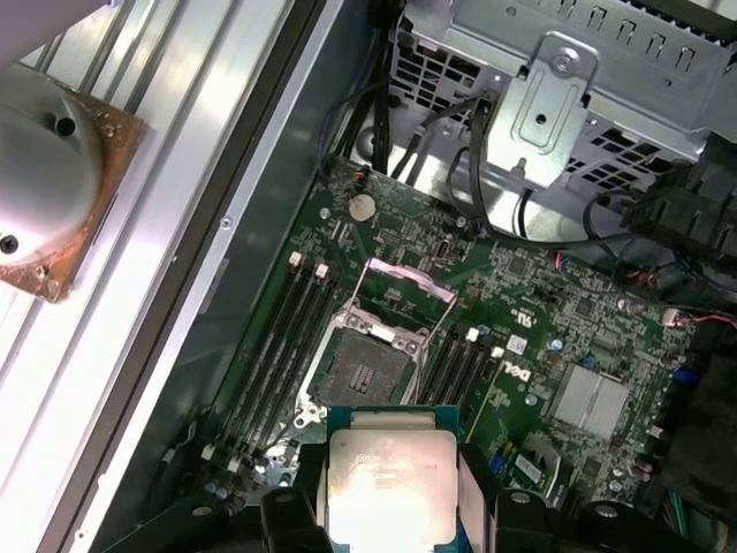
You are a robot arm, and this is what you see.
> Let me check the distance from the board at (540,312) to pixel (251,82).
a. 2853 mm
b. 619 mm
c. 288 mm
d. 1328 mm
c
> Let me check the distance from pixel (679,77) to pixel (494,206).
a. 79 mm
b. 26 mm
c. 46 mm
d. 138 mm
d
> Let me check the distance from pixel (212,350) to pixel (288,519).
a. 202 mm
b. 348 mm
a
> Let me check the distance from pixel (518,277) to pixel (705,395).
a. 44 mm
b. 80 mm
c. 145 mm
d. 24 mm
c
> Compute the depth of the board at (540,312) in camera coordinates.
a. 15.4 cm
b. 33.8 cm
b
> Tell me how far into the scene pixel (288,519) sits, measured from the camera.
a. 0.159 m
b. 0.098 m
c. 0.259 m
b
